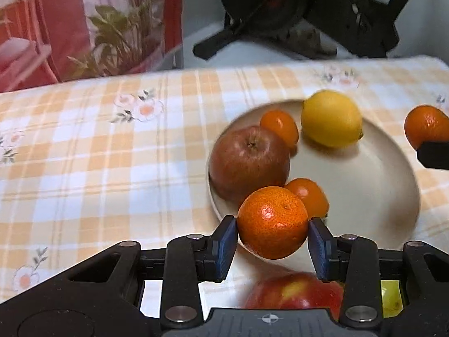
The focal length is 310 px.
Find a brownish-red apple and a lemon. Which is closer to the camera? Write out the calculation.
Brownish-red apple: at (250, 166), depth ≈ 22.9 cm
Lemon: at (332, 119), depth ≈ 29.0 cm
Compare the depths: 22.9 < 29.0
Closer: brownish-red apple
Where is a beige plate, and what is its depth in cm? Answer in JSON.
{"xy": [395, 184], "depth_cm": 28.7}
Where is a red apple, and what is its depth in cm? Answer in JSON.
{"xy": [298, 291], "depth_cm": 16.2}
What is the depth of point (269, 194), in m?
0.150
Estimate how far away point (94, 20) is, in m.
0.597
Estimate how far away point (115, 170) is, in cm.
27.5
